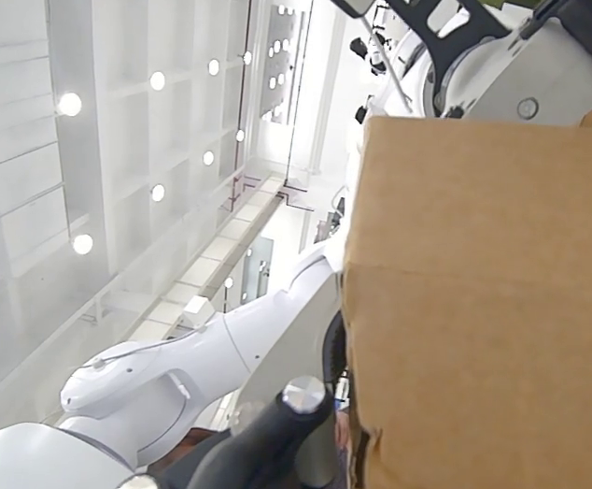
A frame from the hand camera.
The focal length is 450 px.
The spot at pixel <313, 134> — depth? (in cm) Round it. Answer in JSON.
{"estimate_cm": 691}
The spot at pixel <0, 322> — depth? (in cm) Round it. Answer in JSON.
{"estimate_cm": 466}
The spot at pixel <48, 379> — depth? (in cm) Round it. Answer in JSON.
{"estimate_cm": 495}
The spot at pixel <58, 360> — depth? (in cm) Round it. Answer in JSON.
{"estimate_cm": 504}
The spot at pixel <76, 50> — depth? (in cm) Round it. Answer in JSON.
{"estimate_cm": 475}
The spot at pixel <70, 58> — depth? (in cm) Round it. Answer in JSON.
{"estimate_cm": 478}
